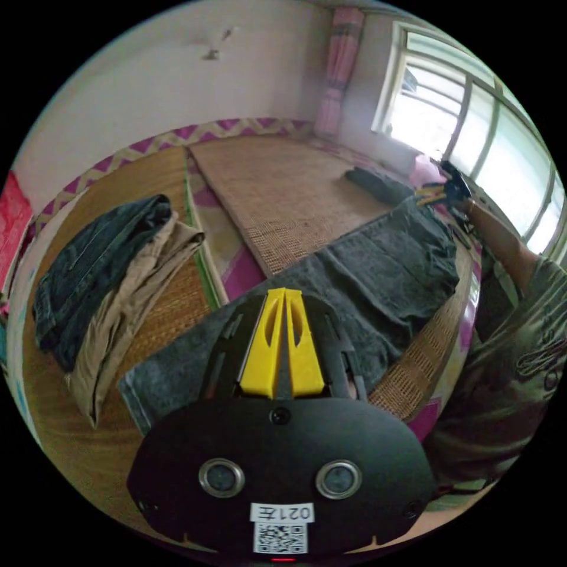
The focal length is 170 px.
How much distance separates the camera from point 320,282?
405mm

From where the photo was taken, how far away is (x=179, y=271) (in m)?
0.356

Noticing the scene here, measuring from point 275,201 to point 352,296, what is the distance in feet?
1.553

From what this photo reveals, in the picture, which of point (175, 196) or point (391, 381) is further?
point (175, 196)

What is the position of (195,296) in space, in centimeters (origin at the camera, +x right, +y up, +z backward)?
(-19.9, -1.7, -33.5)

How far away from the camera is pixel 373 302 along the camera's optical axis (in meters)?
0.375

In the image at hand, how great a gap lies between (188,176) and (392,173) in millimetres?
1954

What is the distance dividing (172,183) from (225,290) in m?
0.750

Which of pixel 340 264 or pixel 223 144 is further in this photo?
pixel 223 144

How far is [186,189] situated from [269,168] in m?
0.498

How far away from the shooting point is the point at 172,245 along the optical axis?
1.193 ft

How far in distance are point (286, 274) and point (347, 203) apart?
1.735ft

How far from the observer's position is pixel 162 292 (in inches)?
12.67

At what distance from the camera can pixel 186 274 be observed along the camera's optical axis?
0.356 metres

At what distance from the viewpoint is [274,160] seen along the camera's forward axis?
0.953 metres

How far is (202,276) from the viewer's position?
0.361 metres

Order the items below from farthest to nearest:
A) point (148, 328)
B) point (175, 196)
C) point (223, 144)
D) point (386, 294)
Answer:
point (223, 144) → point (175, 196) → point (386, 294) → point (148, 328)

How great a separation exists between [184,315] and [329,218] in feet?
1.842

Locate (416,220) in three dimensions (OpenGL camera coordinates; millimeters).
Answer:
(643, 337, -644)

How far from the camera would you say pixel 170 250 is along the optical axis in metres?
0.356

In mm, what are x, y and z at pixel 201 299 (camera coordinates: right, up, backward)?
(-185, -25, -333)

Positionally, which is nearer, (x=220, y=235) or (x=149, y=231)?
(x=149, y=231)

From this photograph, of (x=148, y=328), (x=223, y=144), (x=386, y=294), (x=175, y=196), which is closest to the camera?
(x=148, y=328)
